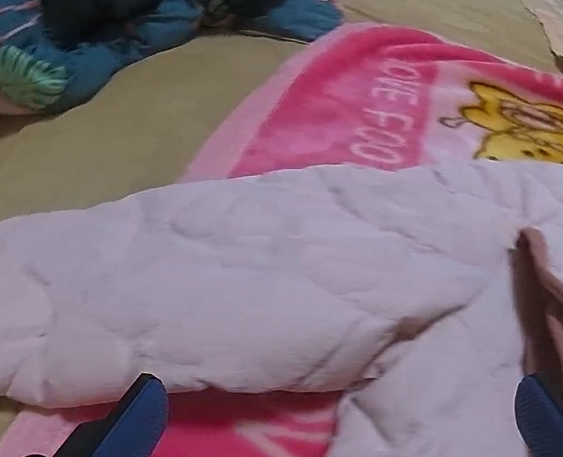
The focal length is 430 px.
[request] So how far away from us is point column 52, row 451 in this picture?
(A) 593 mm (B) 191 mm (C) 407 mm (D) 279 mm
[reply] B
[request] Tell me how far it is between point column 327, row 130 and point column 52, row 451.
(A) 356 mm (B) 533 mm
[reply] A
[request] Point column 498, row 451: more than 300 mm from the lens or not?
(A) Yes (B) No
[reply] B
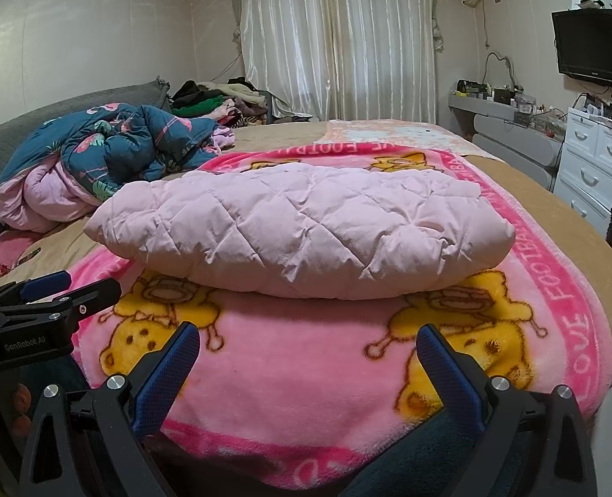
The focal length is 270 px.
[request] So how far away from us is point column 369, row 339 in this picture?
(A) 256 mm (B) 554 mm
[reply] A
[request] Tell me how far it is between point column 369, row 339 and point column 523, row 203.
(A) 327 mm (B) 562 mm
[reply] B
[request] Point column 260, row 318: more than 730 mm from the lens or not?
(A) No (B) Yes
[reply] A
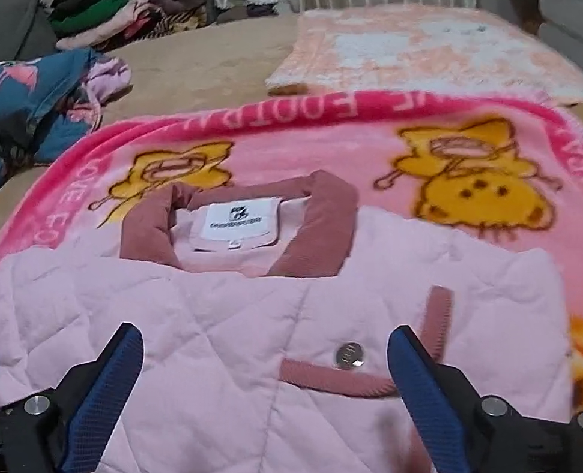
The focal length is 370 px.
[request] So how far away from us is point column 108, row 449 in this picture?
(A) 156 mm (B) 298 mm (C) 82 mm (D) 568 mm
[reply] A
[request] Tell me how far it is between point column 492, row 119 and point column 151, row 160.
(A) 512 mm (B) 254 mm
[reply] A
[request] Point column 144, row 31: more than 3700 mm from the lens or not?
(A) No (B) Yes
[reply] A
